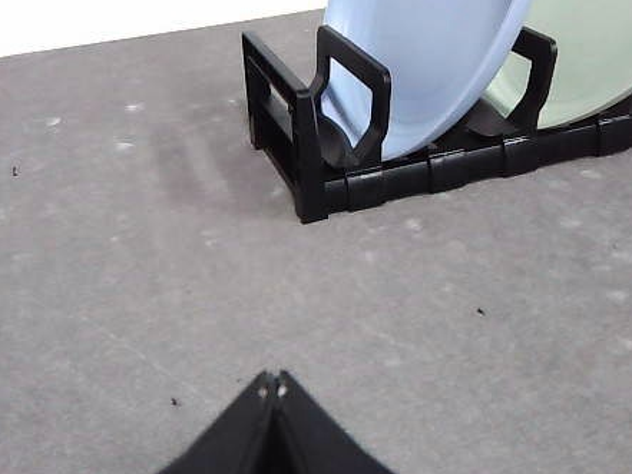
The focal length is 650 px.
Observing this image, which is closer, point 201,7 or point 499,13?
point 499,13

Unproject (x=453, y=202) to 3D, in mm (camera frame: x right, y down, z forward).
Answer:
(81, -20, 391)

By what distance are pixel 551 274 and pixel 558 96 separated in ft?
0.465

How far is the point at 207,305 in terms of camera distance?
12.53 inches

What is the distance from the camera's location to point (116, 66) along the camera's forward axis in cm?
61.5

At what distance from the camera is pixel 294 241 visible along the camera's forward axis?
36.4 centimetres

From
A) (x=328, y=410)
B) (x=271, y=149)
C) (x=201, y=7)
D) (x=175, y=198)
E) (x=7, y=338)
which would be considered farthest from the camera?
(x=201, y=7)

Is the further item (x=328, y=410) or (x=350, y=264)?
(x=350, y=264)

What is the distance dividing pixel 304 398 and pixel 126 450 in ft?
0.523

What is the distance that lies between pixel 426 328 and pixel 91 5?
1.794 feet

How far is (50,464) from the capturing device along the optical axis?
0.241 m

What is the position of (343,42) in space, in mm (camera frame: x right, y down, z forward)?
(16, -119, 407)

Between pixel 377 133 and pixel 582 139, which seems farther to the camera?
pixel 582 139

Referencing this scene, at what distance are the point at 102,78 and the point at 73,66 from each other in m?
0.051

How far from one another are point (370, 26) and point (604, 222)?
0.198m

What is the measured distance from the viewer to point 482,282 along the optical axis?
326 mm

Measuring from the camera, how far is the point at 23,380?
278mm

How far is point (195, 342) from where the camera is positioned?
296mm

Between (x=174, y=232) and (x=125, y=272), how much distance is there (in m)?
0.043

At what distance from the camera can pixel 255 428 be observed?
10.2 cm

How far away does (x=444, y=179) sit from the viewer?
40.1cm

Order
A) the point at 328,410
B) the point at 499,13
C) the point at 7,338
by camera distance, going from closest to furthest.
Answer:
the point at 328,410
the point at 7,338
the point at 499,13

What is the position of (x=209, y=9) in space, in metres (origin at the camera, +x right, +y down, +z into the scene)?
(-0.117, -0.250, 0.720)
